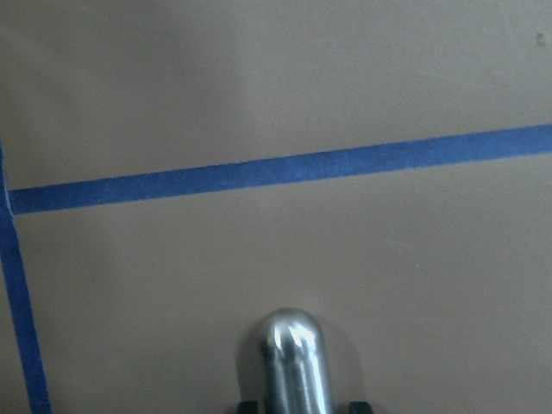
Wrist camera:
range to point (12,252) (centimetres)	16
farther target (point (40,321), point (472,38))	point (40,321)
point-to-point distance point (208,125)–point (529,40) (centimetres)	11
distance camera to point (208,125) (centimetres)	15
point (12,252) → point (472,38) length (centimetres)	19
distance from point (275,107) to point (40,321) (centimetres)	13
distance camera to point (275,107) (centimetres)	14
